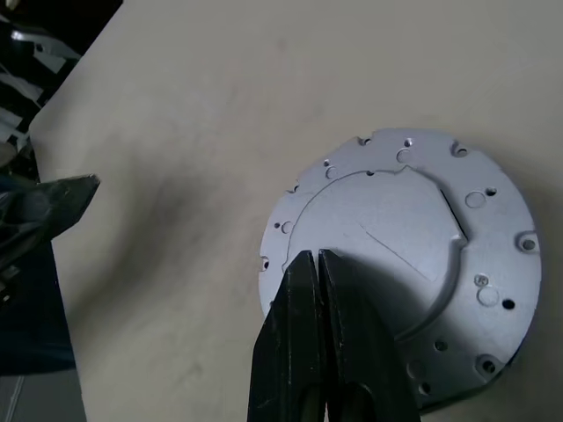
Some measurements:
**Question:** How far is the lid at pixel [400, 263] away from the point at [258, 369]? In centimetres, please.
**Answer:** It comes to 4.8 centimetres.

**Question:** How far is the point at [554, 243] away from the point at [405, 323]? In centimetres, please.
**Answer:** It comes to 6.5 centimetres.

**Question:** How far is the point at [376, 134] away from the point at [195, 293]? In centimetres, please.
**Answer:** It comes to 13.5 centimetres.

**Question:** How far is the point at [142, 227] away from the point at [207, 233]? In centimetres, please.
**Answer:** It comes to 6.7 centimetres.

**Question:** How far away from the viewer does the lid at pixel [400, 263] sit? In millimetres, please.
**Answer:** It's about 90 millimetres away.

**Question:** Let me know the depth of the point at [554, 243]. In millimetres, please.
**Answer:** Roughly 109 millimetres from the viewpoint.

